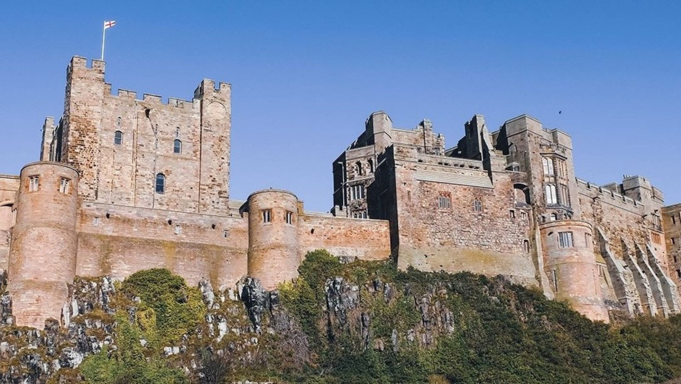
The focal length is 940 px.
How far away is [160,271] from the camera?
5981 cm

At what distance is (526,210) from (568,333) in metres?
11.1

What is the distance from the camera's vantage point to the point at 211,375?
178 feet

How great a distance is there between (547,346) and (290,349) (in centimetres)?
1737

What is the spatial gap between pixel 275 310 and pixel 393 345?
7879mm

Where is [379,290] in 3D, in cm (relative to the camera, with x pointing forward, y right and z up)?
(6297, 260, -657)

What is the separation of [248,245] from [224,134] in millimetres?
10996

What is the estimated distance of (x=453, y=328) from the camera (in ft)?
205

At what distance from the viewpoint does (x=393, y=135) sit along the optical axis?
3123 inches

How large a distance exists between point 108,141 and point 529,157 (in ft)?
105

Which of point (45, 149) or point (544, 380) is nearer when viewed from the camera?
point (544, 380)

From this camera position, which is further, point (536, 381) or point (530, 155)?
point (530, 155)

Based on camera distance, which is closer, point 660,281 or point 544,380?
point 544,380

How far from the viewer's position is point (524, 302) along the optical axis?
6650 centimetres

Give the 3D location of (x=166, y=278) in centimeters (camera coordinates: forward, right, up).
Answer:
(5956, -1099, -545)

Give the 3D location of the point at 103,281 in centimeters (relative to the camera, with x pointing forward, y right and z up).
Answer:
(5788, -1458, -547)

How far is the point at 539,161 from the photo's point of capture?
74.1 meters

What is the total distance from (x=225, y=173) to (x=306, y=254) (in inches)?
379

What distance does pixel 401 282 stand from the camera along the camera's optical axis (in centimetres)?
6412

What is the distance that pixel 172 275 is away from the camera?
60.0m

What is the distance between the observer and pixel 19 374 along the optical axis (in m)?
50.9
